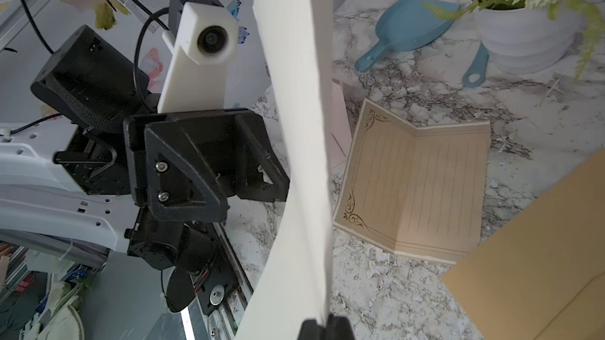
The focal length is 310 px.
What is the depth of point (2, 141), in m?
0.285
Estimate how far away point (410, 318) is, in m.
0.351
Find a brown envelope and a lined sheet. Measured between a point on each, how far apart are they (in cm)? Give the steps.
Brown envelope: at (589, 262), depth: about 29.4 cm
Lined sheet: at (412, 185), depth: about 42.8 cm
Difference in the image plane: about 14.1 cm
Depth difference = 42.8 - 29.4 = 13.4 cm
Straight-line distance = sqrt(difference in the image plane^2 + depth difference^2) = sqrt(14.1^2 + 13.4^2) = 19.5 cm
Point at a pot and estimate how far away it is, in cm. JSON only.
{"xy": [529, 31], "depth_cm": 35.3}
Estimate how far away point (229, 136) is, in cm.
22.4
